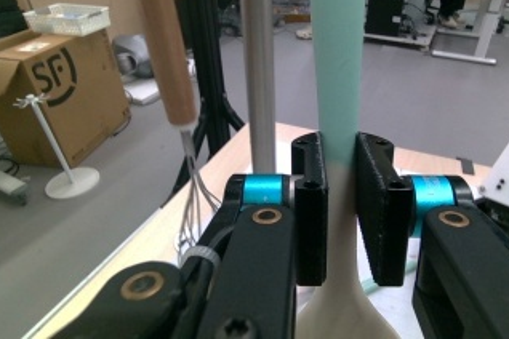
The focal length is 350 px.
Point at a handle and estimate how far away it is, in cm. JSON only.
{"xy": [167, 61], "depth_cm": 18.4}
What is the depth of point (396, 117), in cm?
205.7
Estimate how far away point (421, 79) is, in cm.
254.4
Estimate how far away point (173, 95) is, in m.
0.194
